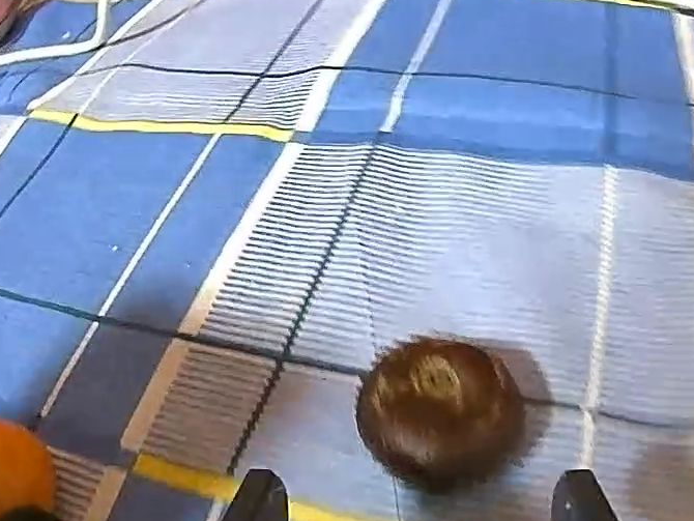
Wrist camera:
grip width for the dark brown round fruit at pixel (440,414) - 0.041 m
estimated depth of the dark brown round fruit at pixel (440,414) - 0.155 m
